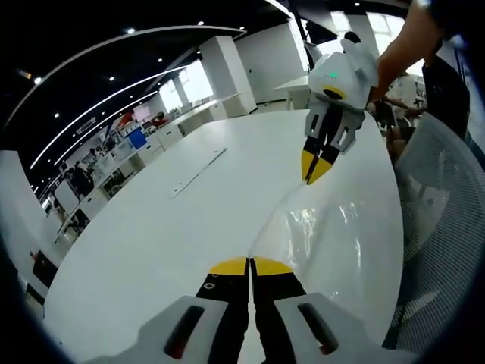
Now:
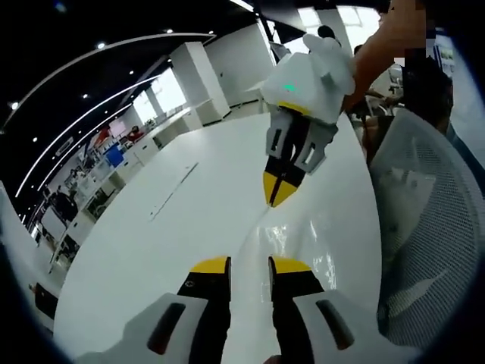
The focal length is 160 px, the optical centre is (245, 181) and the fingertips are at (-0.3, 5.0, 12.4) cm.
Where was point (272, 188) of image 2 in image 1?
[309, 165]
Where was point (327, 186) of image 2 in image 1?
[354, 178]
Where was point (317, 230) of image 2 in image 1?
[347, 216]
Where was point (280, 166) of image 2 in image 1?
[317, 145]
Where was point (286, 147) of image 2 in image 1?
[322, 130]
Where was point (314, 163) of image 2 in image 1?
[346, 144]
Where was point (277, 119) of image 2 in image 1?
[316, 105]
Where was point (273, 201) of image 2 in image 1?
[310, 177]
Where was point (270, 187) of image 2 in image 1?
[307, 164]
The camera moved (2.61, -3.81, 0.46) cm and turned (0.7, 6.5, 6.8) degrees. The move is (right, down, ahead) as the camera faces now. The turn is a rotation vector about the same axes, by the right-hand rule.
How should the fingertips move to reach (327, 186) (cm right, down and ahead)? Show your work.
Same point in image 1: (354, 178)
Lens distortion: too large to triangulate
Depth ≈ 31.1 cm
Right of the camera ≈ 17.5 cm
Down from the camera ≈ 1.1 cm
From the fingertips = (right, down, depth) − fingertips = (17.5, 1.1, 31.1) − (-0.3, 5.0, 12.4) = (17.8, -3.9, 18.7) cm
Between the fingers? no
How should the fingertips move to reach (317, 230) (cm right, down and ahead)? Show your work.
Same point in image 1: (347, 216)
Lens distortion: too large to triangulate
Depth ≈ 24.7 cm
Right of the camera ≈ 12.4 cm
Down from the camera ≈ 8.6 cm
From the fingertips = (right, down, depth) − fingertips = (12.4, 8.6, 24.7) − (-0.3, 5.0, 12.4) = (12.7, 3.6, 12.3) cm
Between the fingers? no
